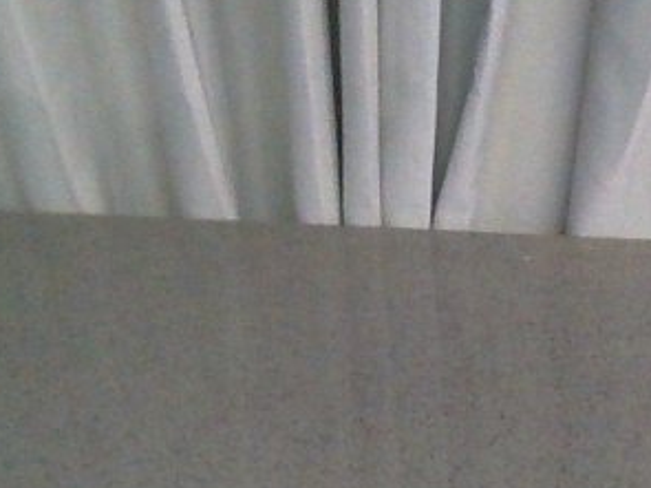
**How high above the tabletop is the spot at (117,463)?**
Its height is 0.0 cm.

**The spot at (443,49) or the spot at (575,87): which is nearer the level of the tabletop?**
It's the spot at (575,87).

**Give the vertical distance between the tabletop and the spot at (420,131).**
Its height is 8.6 cm.

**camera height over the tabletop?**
The camera is at 30.6 cm.

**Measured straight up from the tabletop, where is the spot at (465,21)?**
It's 16.7 cm up.

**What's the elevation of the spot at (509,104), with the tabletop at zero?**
Its height is 10.5 cm.

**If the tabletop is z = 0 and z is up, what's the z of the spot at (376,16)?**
It's 17.1 cm up.

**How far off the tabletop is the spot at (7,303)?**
Its height is 0.0 cm.

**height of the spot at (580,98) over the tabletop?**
It's 11.2 cm up.

